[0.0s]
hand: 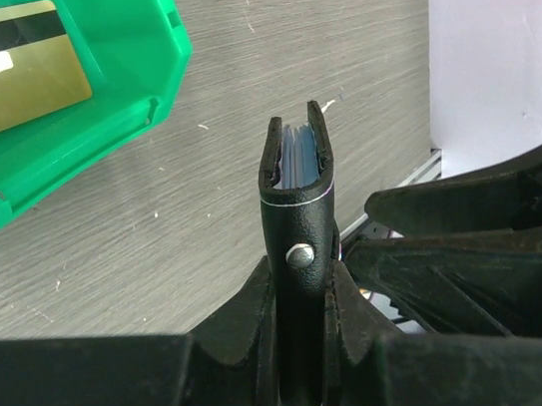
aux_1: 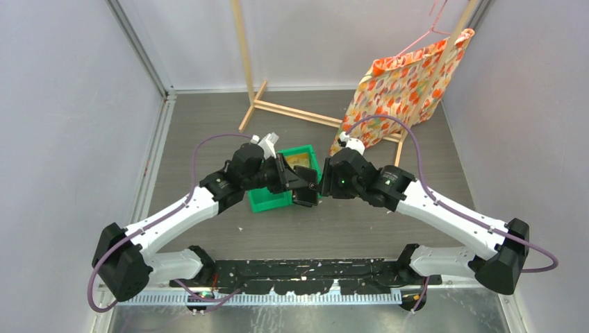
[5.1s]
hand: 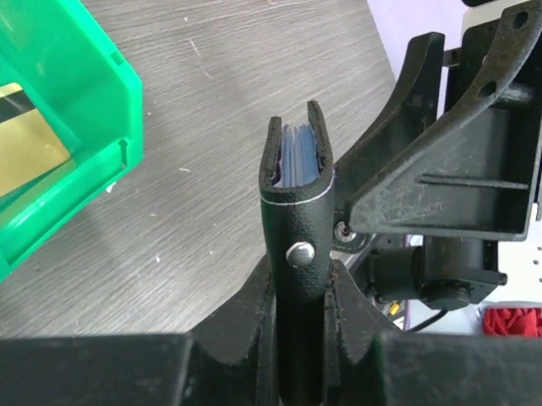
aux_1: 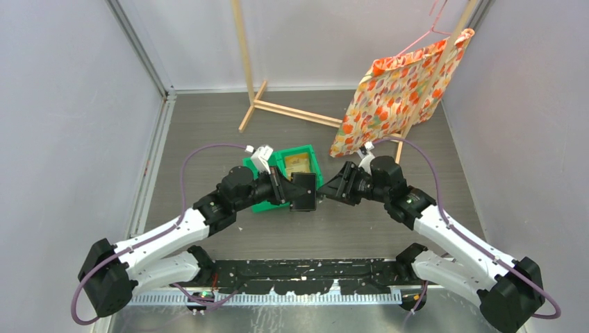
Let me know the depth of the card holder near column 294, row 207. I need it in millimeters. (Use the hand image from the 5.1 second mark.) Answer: The card holder near column 294, row 207 sits 94 mm from the camera.
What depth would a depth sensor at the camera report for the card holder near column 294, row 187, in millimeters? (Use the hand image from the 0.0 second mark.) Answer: The estimated depth of the card holder near column 294, row 187 from the camera is 99 mm.
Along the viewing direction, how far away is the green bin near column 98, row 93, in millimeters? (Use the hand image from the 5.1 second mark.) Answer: The green bin near column 98, row 93 sits 257 mm from the camera.
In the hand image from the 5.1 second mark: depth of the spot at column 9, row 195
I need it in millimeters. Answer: Measured from the camera, the spot at column 9, row 195 is 261 mm away.
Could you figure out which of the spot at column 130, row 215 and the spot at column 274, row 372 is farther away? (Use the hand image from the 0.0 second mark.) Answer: Out of the spot at column 130, row 215 and the spot at column 274, row 372, the one further from the camera is the spot at column 130, row 215.
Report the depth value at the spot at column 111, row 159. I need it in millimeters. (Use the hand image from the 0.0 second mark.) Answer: Looking through the camera, the spot at column 111, row 159 is about 286 mm away.
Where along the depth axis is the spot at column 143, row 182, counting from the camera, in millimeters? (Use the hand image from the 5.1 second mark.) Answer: From where the picture was taken, the spot at column 143, row 182 is about 329 mm away.
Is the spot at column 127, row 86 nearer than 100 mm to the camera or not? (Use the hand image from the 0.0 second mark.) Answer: No.
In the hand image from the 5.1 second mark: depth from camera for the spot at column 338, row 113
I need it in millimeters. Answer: The depth at the spot at column 338, row 113 is 537 mm.
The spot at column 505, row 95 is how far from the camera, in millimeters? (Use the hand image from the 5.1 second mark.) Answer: Seen from the camera, the spot at column 505, row 95 lies at a depth of 172 mm.
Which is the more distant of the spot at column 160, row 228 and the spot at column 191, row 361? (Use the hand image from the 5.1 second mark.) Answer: Between the spot at column 160, row 228 and the spot at column 191, row 361, the one lying at greater depth is the spot at column 160, row 228.
